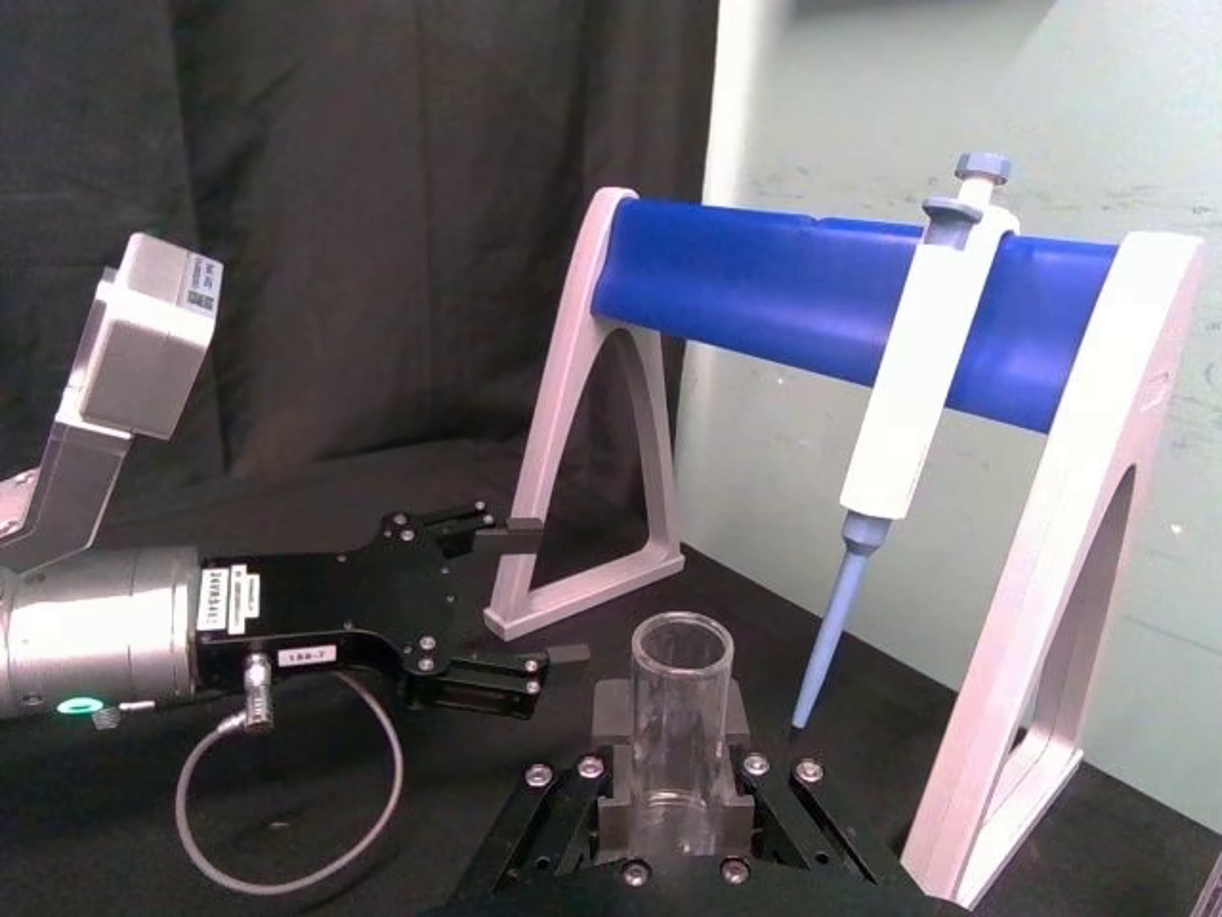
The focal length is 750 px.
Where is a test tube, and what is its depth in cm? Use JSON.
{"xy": [680, 648], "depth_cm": 14.2}
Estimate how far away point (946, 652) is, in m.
0.792
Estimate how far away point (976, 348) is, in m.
0.288
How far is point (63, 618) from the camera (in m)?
0.252
